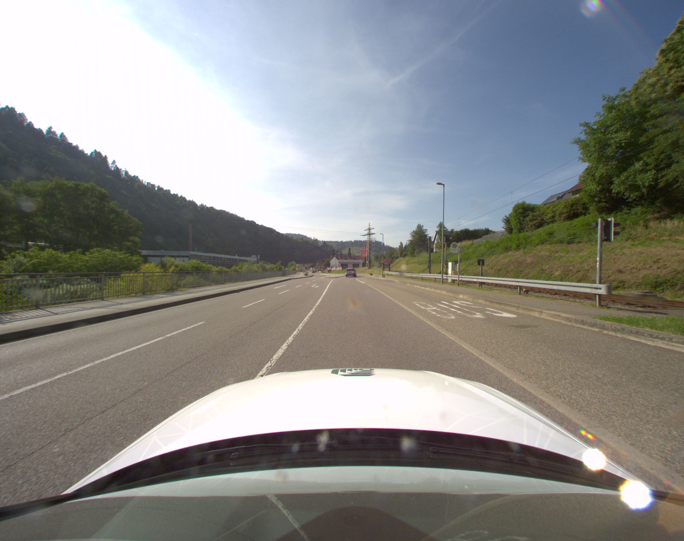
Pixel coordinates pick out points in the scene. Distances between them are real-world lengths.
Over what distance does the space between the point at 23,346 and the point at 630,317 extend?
44.8 feet

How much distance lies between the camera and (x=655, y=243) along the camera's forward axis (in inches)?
641

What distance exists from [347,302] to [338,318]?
139 inches

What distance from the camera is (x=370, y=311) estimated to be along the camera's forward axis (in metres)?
9.13

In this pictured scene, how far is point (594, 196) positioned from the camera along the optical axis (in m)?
25.7

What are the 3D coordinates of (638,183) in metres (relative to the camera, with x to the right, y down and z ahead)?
(22.14, -6.35, 18.93)

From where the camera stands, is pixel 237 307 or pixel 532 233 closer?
pixel 237 307

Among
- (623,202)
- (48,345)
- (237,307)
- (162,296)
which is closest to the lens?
(48,345)

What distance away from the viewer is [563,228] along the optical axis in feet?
89.5

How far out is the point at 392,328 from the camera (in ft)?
21.6

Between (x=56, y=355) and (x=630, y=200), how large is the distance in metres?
38.5

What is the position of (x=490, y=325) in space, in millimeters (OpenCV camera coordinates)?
(3786, 1373, 6595)

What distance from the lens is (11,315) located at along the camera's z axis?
8323 millimetres

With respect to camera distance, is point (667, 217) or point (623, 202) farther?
point (623, 202)

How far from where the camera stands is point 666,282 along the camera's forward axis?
13197 mm

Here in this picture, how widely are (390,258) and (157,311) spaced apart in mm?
49772

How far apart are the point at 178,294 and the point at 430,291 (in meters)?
14.3

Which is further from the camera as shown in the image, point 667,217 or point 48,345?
point 667,217

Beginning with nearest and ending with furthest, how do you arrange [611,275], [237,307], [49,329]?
[49,329], [237,307], [611,275]

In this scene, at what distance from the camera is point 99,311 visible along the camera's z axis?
9222mm

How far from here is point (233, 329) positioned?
6950 millimetres

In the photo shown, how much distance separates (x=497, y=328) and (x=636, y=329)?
248cm

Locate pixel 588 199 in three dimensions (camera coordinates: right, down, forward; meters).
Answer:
(25.04, -7.09, 25.96)
